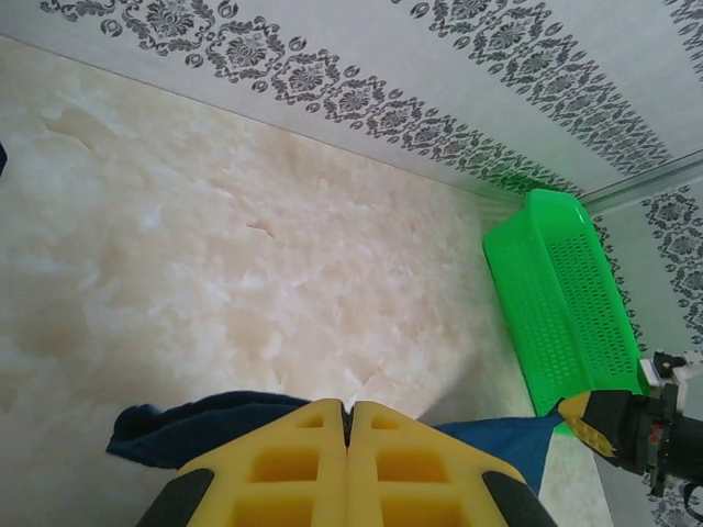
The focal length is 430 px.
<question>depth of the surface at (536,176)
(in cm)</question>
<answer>67.1 cm.</answer>
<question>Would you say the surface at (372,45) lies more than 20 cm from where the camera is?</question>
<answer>Yes.</answer>
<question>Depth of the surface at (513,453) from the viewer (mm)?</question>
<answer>I'd say 442 mm.</answer>
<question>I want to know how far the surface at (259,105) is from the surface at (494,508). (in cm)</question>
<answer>The distance is about 40.2 cm.</answer>
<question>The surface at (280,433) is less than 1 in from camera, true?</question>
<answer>No.</answer>
